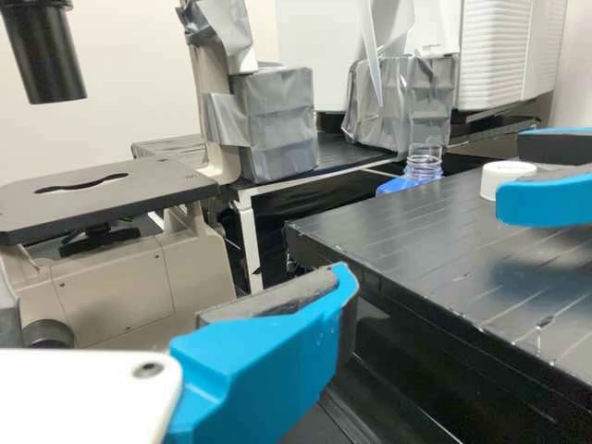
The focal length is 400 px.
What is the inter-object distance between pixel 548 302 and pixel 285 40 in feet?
2.166

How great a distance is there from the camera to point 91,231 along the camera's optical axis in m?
0.377

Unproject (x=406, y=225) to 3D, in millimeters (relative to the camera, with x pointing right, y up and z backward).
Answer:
(80, -2, -293)

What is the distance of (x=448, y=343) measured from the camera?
19.5cm

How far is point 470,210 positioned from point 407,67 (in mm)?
237

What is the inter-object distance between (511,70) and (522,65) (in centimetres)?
3.5

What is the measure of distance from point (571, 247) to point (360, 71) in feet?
1.266

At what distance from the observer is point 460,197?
13.37 inches

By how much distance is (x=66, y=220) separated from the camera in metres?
0.298

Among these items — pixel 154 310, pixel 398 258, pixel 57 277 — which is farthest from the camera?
pixel 154 310

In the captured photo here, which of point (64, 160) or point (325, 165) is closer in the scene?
point (325, 165)

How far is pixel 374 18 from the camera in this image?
1.873 feet

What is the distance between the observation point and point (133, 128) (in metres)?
0.964

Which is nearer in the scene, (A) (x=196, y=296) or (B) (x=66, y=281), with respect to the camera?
(B) (x=66, y=281)

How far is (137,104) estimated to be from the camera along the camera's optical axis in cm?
95.4

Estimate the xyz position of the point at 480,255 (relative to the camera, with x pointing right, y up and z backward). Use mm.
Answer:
(108, -20, -239)

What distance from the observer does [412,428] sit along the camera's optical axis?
0.270 m

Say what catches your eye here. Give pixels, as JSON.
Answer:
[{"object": "cap", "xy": [508, 178]}]
